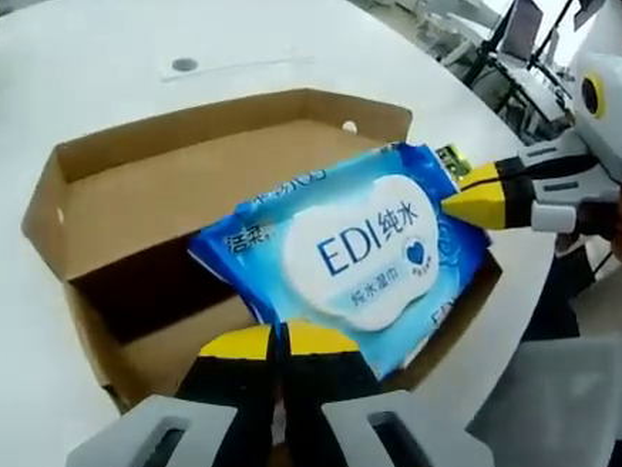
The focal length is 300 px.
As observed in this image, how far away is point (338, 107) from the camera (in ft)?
1.057

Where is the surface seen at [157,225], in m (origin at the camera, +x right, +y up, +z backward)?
(-0.095, 0.003, -0.169)

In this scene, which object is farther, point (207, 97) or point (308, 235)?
point (207, 97)

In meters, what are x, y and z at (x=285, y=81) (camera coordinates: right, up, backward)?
(-0.037, 0.233, -0.420)

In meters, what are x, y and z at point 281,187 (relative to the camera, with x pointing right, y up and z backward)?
(-0.015, 0.023, -0.147)

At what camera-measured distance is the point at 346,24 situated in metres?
0.649

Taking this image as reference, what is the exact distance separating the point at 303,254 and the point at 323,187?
0.038 meters

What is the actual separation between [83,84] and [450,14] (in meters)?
2.511

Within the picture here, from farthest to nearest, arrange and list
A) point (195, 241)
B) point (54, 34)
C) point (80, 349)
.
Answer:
point (54, 34) > point (80, 349) > point (195, 241)

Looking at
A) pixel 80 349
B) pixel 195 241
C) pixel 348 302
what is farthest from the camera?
pixel 80 349

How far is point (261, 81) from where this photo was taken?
1.320 feet

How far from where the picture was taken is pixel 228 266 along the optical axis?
12.1 centimetres

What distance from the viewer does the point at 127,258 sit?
0.483 ft

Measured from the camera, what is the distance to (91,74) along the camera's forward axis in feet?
1.014

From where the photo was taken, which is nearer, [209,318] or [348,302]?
[348,302]

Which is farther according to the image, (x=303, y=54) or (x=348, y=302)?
(x=303, y=54)

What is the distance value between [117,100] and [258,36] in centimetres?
31.7

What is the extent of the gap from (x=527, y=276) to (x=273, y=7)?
2.600 ft

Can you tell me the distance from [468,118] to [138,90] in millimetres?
644

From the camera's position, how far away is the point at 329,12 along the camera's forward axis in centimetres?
67.9

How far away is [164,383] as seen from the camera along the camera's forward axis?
186 millimetres

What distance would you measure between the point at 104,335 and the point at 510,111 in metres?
2.398

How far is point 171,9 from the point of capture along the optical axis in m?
0.466
